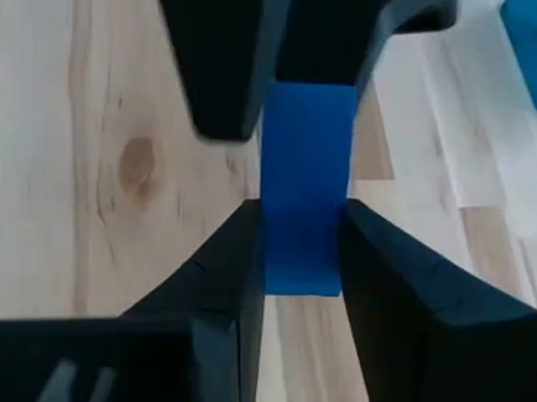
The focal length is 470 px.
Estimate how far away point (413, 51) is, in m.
0.34
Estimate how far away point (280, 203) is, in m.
0.10
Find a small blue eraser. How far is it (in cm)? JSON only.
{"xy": [308, 124], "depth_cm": 9.6}
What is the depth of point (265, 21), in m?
0.08
